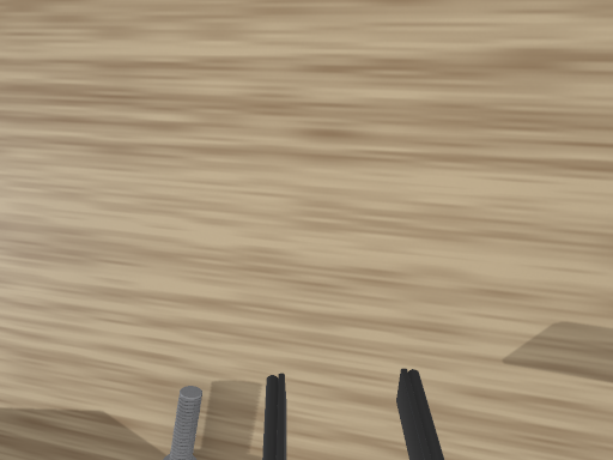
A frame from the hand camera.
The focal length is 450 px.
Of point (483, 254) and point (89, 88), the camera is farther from point (89, 88).
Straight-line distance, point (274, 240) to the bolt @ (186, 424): 3 inches.
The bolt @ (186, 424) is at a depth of 6 inches.
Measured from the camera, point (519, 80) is 5 inches away.
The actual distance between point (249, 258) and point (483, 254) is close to 3 inches.
